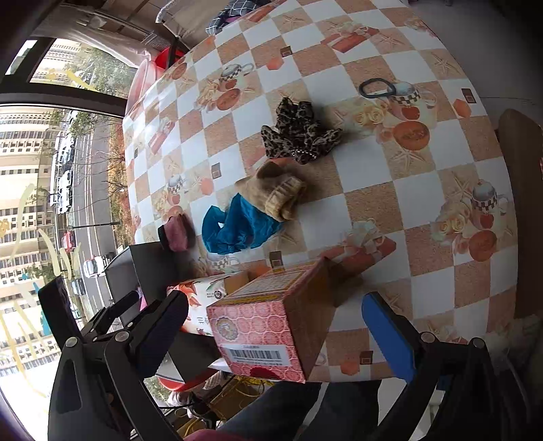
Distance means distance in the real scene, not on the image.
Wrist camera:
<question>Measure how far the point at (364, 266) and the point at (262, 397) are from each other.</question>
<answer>41.7 centimeters</answer>
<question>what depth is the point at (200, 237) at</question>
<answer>35.9 centimeters</answer>
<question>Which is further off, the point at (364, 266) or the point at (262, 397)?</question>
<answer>the point at (262, 397)</answer>
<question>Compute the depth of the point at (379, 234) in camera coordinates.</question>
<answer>23.7 centimeters</answer>
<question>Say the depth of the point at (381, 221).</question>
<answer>23.4 centimeters</answer>
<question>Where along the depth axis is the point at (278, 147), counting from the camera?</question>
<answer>27.1 centimeters</answer>
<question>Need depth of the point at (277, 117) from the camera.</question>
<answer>27.6 centimeters</answer>
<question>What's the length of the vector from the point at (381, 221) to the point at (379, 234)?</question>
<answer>1.6 centimeters</answer>
